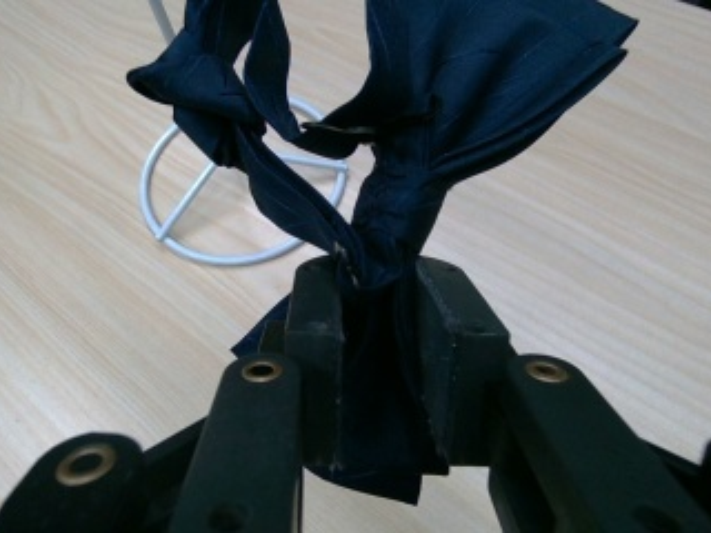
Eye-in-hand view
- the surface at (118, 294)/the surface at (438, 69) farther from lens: The surface at (118, 294)
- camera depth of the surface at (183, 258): 29.2cm
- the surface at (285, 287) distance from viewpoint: 28.0cm
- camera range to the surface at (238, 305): 27.6cm
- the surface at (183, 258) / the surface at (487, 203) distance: 19.0cm
